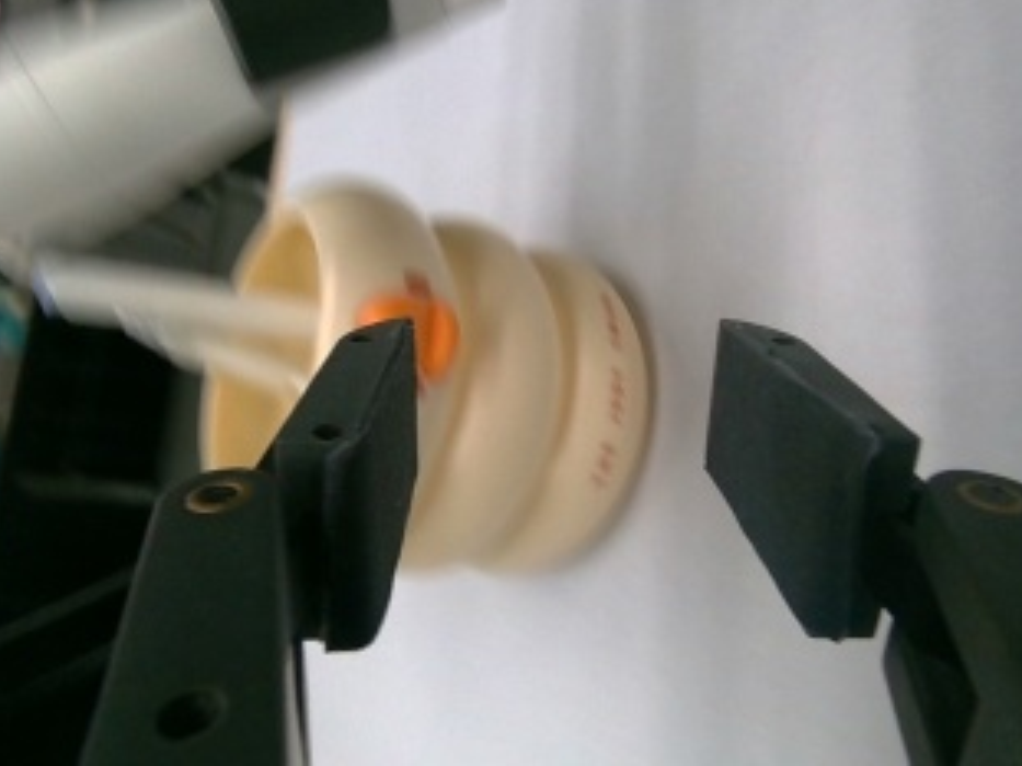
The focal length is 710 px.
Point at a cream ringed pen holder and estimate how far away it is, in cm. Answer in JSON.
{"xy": [530, 353], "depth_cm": 16.9}
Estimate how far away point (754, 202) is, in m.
0.189
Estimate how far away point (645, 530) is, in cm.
19.7
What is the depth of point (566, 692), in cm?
20.9
